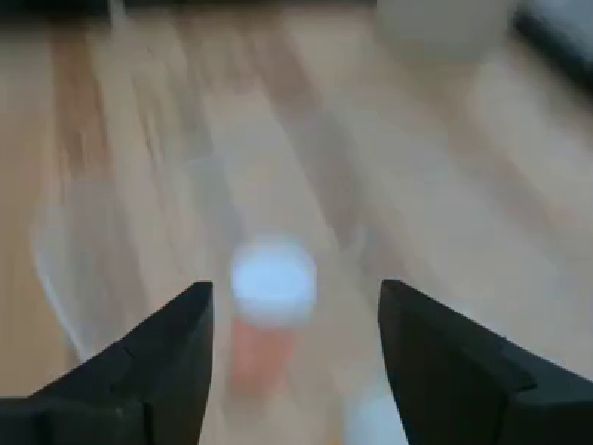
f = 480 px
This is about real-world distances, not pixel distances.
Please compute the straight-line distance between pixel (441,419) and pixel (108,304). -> 160 mm.
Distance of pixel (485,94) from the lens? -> 347 mm.
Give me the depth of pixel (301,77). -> 324 mm.
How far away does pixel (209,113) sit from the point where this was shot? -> 286 mm.
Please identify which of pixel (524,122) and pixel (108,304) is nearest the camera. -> Pixel (108,304).
